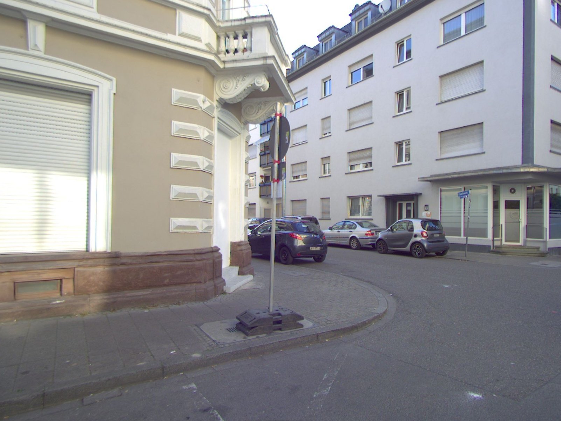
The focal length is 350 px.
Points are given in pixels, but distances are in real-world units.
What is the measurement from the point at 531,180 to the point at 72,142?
1731 centimetres

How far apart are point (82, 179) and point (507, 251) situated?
16.0 metres

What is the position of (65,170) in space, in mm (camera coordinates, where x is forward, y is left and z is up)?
(5423, 3359, 604)

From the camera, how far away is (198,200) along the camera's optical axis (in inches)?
250

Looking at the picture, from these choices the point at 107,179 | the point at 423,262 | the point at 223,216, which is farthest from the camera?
the point at 423,262

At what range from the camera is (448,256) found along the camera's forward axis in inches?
523

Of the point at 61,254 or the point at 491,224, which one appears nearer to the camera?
the point at 61,254

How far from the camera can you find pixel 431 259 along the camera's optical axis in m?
12.2

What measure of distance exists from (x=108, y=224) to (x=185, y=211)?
1.24 meters

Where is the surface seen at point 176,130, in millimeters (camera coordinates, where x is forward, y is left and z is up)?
(6025, 1814, 1338)

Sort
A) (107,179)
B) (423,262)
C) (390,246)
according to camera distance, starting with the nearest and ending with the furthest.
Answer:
(107,179) → (423,262) → (390,246)

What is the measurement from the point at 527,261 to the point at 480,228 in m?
3.15

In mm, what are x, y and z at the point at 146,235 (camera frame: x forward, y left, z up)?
(5771, 2234, -405)

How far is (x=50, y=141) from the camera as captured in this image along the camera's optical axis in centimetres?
530

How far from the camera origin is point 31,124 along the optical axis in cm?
517

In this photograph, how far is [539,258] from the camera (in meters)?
13.0

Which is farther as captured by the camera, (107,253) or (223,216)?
(223,216)

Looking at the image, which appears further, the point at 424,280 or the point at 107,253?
the point at 424,280

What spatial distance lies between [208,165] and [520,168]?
514 inches

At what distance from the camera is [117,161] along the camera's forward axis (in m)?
5.57

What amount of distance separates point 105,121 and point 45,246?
204 cm

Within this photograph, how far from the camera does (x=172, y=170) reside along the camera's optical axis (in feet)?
19.7

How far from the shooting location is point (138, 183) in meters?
5.70
